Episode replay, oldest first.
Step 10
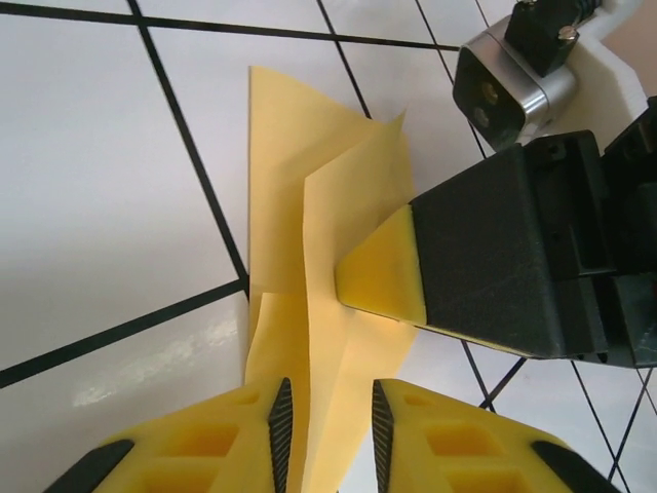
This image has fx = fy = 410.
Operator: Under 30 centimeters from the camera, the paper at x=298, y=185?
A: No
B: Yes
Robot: B
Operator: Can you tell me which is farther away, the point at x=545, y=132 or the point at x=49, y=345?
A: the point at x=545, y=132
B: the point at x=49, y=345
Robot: A
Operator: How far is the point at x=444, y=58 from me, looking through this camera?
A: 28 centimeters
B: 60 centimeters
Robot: A
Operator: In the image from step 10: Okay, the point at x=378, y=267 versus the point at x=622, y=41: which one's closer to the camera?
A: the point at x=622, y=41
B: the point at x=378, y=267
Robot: B
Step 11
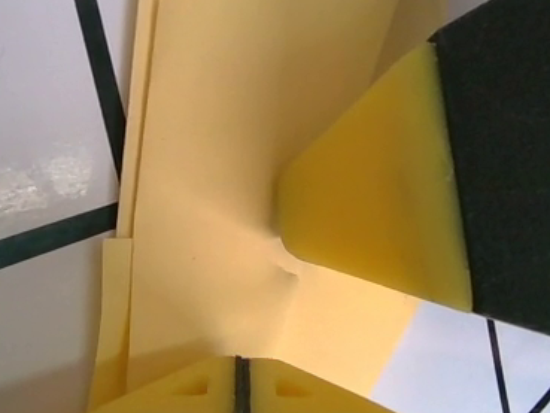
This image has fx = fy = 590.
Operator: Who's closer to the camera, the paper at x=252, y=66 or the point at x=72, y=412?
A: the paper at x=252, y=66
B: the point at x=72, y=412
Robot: B
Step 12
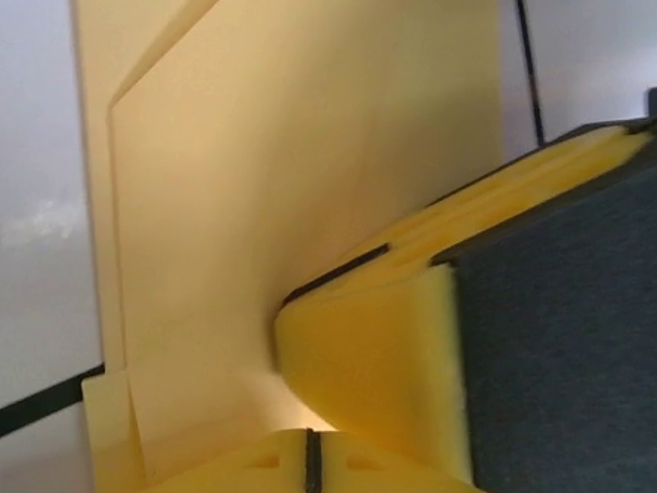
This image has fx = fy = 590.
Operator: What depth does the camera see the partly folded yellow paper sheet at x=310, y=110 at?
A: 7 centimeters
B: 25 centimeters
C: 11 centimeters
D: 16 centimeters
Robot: C
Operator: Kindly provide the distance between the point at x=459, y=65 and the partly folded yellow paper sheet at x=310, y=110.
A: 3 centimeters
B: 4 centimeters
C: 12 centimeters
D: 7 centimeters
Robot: B
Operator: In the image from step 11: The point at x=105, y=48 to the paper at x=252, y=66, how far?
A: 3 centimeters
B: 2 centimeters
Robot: A
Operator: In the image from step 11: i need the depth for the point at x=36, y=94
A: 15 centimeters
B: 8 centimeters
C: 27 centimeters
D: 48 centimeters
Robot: B
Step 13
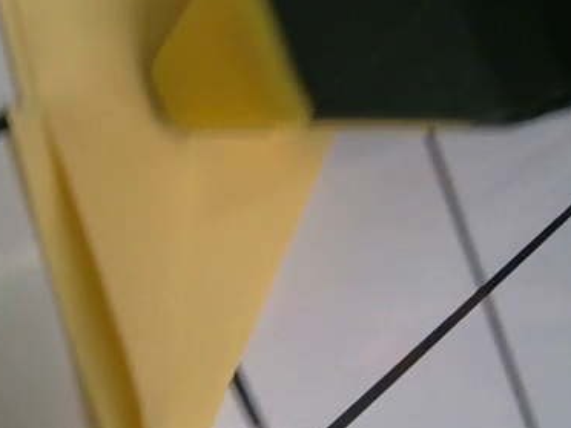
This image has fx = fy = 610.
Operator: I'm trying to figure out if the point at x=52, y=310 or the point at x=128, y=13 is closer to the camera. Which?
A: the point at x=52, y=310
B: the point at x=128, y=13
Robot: A
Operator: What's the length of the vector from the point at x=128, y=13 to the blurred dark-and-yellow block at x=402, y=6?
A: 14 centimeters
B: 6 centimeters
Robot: B
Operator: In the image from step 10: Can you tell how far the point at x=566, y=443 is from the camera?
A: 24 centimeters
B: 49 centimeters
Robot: A
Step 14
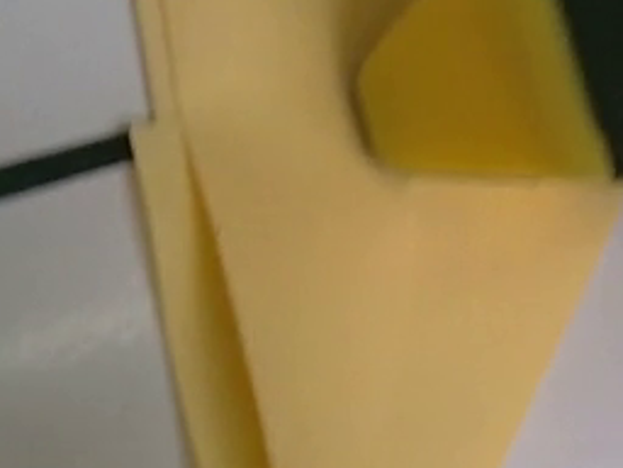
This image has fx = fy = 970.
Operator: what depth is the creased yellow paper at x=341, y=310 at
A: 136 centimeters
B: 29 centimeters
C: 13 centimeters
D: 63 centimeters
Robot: C
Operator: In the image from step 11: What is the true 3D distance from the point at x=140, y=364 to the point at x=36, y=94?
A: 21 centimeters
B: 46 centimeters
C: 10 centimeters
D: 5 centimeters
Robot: D
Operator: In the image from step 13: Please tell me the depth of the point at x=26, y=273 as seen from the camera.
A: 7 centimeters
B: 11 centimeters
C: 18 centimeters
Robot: B
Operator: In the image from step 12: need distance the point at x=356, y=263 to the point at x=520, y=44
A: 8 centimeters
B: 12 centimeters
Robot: A
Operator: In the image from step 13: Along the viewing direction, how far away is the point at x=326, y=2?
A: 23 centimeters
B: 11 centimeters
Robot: B
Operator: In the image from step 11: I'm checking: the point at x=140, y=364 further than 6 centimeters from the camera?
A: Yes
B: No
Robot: A
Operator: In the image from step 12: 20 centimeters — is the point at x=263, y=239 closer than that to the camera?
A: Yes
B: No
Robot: A
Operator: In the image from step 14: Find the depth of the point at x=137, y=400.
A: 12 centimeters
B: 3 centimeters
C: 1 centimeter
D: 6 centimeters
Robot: A
